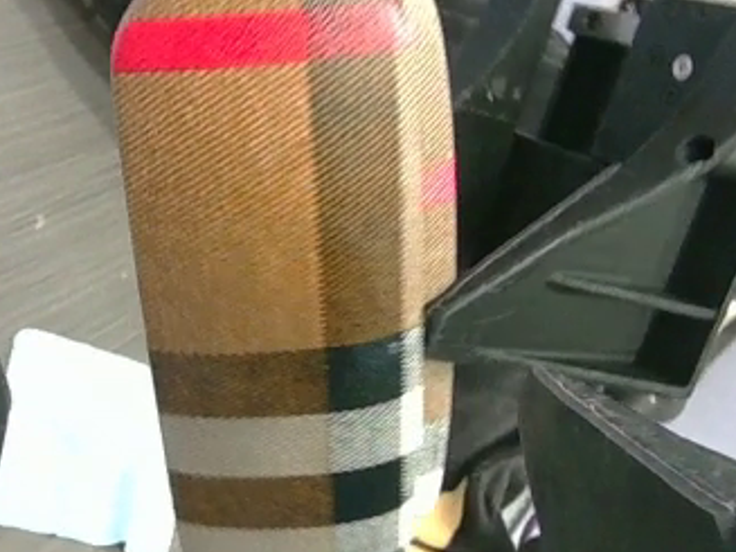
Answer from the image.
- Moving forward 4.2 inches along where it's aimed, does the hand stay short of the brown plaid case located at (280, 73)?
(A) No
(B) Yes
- A
